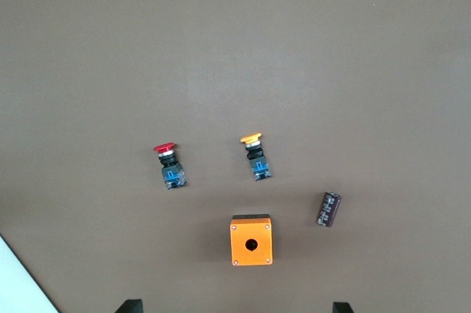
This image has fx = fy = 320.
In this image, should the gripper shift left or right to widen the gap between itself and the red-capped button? right
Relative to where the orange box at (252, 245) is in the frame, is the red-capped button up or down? up
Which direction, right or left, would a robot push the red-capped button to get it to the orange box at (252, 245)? right
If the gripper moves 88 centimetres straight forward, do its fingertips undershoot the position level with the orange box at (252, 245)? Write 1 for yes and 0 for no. 0
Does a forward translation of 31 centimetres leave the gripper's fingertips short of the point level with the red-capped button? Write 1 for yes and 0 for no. 1
